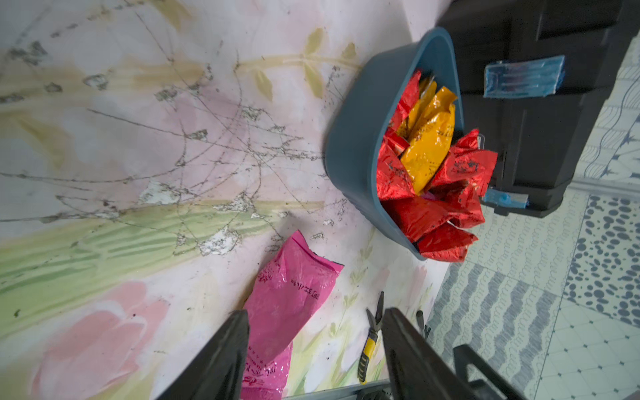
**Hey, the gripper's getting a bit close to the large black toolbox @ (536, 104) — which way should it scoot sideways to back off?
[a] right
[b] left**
[b] left

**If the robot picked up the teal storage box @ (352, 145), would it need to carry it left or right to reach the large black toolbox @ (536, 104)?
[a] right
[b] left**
[a] right

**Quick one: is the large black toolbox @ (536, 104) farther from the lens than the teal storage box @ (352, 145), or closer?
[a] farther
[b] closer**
[a] farther

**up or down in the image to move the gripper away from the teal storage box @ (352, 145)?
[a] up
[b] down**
[b] down

